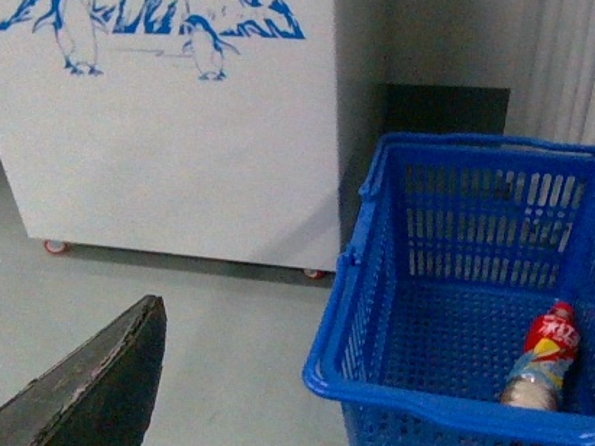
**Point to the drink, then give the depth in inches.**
(545, 354), 25.4 inches

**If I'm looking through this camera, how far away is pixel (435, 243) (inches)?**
31.5 inches from the camera.

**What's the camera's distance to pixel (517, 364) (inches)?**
I'd estimate 26.6 inches.

